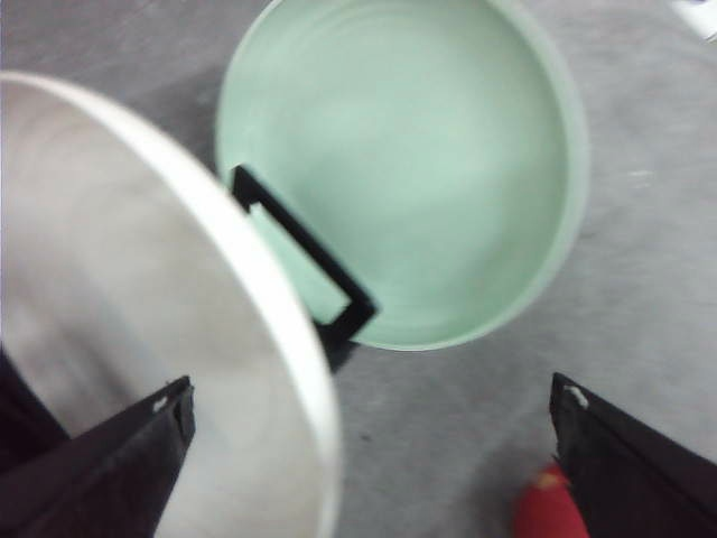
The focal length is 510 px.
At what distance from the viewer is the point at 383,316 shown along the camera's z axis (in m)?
0.30

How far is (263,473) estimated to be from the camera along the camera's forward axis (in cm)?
19.7

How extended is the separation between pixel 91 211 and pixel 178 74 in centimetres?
21.2

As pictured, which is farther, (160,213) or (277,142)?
(277,142)

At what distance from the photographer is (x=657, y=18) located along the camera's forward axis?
57.9 cm

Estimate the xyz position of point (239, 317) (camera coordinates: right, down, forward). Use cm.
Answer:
(-4.6, 1.7, 17.7)

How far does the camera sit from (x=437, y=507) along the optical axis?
30.6 centimetres

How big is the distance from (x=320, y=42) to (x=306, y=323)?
7.60 inches

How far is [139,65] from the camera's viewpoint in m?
0.36

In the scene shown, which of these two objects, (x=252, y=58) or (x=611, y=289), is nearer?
(x=252, y=58)

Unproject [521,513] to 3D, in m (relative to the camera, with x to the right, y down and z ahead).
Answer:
(0.084, 0.138, 0.288)

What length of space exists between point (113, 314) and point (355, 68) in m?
0.17

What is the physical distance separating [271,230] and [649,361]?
30.0 cm

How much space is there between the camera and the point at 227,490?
21.4 cm

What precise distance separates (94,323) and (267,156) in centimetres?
13.2

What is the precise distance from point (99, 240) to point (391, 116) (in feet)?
0.52

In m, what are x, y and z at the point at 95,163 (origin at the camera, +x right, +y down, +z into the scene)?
(-0.096, -0.037, 0.178)

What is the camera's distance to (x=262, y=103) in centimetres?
29.3

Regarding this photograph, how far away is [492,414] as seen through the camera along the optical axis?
1.113 feet

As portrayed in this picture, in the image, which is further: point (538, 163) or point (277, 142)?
point (277, 142)

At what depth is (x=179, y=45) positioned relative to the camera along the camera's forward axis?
38.0cm

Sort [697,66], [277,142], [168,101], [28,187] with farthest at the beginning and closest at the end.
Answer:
[697,66] → [168,101] → [277,142] → [28,187]

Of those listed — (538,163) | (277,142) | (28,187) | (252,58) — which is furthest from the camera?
(277,142)
